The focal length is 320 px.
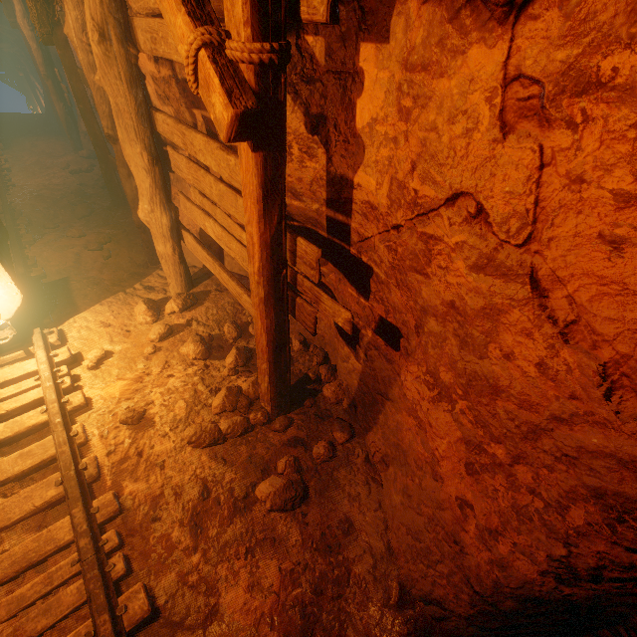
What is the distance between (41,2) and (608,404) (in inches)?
290

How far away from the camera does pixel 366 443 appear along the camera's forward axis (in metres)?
3.11

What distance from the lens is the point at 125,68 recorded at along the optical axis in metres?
3.01

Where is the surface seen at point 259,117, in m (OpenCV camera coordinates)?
(-0.27, -0.91, 1.44)

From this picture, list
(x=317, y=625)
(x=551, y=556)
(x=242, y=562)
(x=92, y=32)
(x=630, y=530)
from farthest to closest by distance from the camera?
(x=92, y=32) → (x=242, y=562) → (x=317, y=625) → (x=551, y=556) → (x=630, y=530)

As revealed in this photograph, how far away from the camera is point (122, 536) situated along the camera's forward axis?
8.33ft

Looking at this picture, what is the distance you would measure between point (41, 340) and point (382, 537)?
421 centimetres

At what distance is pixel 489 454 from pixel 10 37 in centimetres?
2220

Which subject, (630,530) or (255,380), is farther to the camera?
(255,380)

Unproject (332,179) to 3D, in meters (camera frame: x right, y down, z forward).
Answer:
(0.11, -1.02, 2.35)

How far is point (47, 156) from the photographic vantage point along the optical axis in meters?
9.03

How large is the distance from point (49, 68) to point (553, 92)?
36.4ft

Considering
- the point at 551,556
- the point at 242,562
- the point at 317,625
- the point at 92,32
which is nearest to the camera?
the point at 551,556

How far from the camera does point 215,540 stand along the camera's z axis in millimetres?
2539

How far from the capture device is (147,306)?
435 cm

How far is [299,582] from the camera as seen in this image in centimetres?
241

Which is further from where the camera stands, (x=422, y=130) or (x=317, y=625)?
(x=317, y=625)

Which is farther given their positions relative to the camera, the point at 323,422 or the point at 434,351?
the point at 323,422

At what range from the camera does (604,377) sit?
1.25 meters

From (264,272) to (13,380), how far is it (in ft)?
11.1

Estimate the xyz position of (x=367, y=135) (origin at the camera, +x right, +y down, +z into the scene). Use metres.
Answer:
(0.29, -1.09, 1.90)

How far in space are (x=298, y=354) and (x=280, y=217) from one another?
247 centimetres

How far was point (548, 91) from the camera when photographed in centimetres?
107
